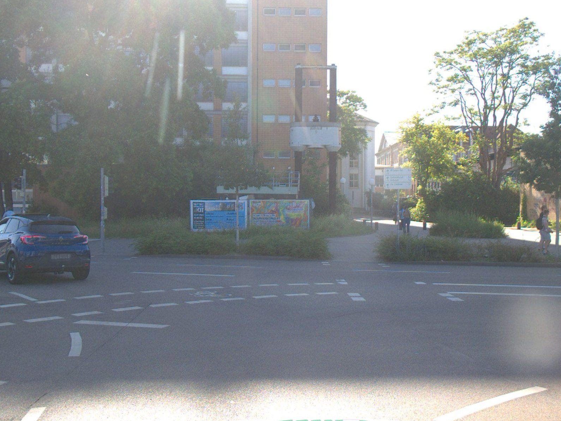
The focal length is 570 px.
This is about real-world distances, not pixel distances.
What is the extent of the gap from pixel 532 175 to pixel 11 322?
18026 mm

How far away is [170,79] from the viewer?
36.6m

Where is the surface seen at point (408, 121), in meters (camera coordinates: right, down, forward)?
(13.45, -8.94, 59.50)

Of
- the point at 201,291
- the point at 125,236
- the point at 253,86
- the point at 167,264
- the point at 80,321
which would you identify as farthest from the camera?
the point at 253,86

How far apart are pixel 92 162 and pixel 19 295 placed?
2145cm

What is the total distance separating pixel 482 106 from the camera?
4971 centimetres

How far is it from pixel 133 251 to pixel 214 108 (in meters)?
39.2

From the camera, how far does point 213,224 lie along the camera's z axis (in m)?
32.7

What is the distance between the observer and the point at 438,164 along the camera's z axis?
2228 inches

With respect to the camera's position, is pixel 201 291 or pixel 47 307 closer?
pixel 47 307

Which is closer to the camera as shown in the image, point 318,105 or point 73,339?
point 73,339

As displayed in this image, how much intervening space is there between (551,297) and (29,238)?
1135cm

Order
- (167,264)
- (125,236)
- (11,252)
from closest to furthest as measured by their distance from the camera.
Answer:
(11,252) → (167,264) → (125,236)

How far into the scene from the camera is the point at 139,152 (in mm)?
33857

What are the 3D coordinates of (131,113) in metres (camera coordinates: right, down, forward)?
(-10.92, -6.75, 42.07)

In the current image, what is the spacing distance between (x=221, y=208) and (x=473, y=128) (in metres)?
30.8

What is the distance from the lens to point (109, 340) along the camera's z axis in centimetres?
738

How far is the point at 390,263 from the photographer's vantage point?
67.8ft

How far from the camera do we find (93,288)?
12.7 meters

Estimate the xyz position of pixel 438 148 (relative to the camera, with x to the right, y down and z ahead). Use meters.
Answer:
(15.75, -5.84, 56.49)

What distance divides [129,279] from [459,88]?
4524cm

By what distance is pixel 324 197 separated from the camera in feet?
141

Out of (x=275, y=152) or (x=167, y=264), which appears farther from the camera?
(x=275, y=152)
